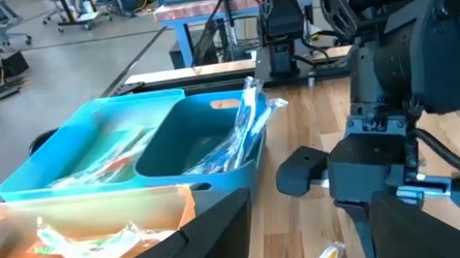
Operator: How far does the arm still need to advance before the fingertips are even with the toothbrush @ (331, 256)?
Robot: 0.184 metres
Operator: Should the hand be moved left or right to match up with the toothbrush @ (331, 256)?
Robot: right
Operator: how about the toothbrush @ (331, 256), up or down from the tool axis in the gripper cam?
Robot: down
